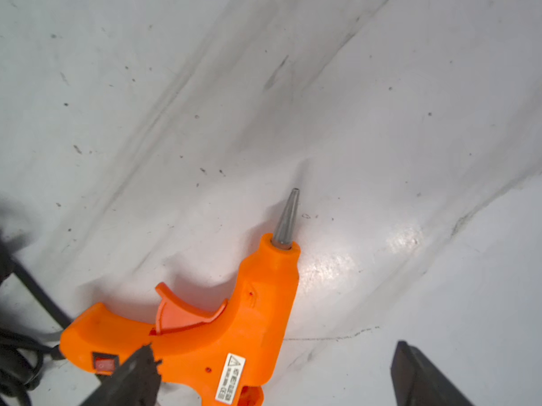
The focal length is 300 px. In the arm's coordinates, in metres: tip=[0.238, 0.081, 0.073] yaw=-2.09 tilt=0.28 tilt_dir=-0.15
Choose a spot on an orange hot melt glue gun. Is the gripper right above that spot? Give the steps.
Orange hot melt glue gun: at (223, 331)
Spot straight below the gripper: (289, 298)
Error right in the picture ≈ -0.030 m
Error up in the picture ≈ -0.017 m
Picture right, in the arm's axes = (cos(yaw), sin(yaw)) = (cos(-2.09), sin(-2.09)) = (-0.496, -0.868)
Picture up, in the arm's axes = (-sin(yaw), cos(yaw)) = (0.868, -0.496)
Move = error right * picture right + error up * picture up = -0.030 * (-0.496, -0.868) + (-0.017) * (0.868, -0.496) = (0.000, 0.034) m
New position = tip + move = (0.238, 0.081) + (0.000, 0.034) = (0.238, 0.115) m
Distance to move = sqrt(0.000^2 + 0.034^2) = 0.034 m
Lined up (within 0.02 m)? 0.034 >= 0.02, so no
